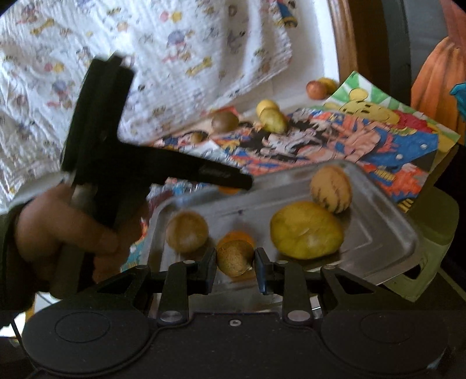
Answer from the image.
Prompt: Held up at the same distance, which would hide a larger area of the wall behind it, the brown fruit located at (235, 255) or the brownish fruit located at (186, 233)?
[A] the brownish fruit [B] the brown fruit
Response: [A] the brownish fruit

Prompt: If both were moved onto an empty tray, which would take up less of its surface, the brown fruit located at (235, 255) or the brownish fruit located at (186, 233)?
[A] the brownish fruit [B] the brown fruit
Response: [B] the brown fruit

Prompt: Moving straight from the camera at a steady speed, which of the brown fruit located at (235, 255) or the brownish fruit located at (186, 233) would be reached sooner?
[A] the brown fruit [B] the brownish fruit
Response: [A] the brown fruit

